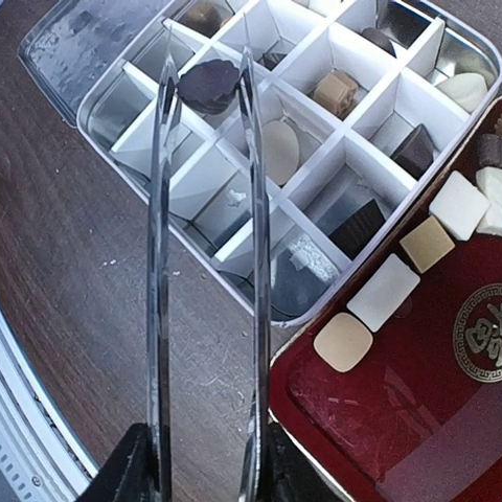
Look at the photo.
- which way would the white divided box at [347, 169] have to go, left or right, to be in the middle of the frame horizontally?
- Left
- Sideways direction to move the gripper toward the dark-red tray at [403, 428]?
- Right
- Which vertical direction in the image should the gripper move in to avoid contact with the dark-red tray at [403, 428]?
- Up
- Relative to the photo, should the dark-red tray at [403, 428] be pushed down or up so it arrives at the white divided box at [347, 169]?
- Up
